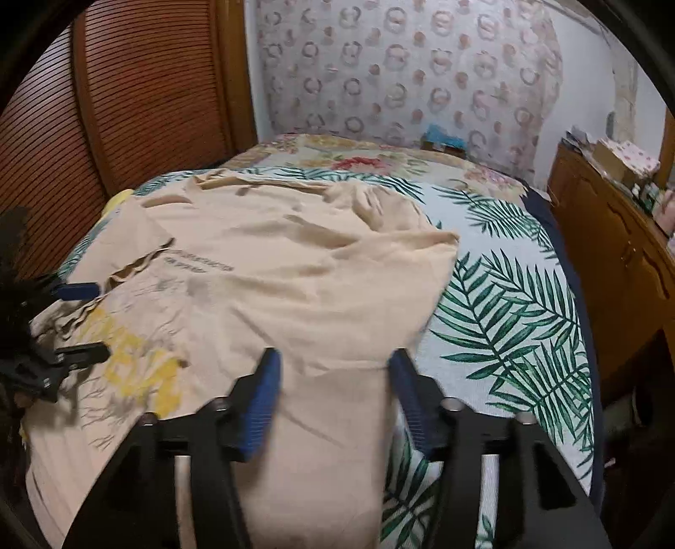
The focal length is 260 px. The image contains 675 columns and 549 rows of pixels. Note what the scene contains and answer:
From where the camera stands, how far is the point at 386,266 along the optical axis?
191 millimetres

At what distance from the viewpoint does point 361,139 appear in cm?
172.1

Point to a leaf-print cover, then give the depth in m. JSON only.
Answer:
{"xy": [506, 304], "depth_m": 0.174}

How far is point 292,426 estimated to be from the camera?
0.380 ft

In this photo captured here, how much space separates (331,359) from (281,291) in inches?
2.66

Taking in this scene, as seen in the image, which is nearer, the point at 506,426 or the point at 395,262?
the point at 506,426

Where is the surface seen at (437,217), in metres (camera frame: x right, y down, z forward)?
(0.107, -0.074, 0.251)

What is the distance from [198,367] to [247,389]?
3.65 inches

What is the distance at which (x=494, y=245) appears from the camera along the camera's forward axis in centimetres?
22.1

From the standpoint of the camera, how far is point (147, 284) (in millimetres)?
204

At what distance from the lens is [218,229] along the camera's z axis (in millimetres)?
253

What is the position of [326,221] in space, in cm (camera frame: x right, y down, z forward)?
(-0.7, -6.2, 23.5)

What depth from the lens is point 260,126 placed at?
5.920ft

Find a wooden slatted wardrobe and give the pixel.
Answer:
[139,93]

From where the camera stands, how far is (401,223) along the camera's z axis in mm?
222

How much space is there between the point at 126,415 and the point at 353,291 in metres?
0.191

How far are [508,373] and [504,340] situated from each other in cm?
2.5

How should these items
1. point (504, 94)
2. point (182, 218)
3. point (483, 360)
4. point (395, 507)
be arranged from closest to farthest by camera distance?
point (395, 507), point (483, 360), point (182, 218), point (504, 94)

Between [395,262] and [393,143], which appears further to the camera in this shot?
[393,143]
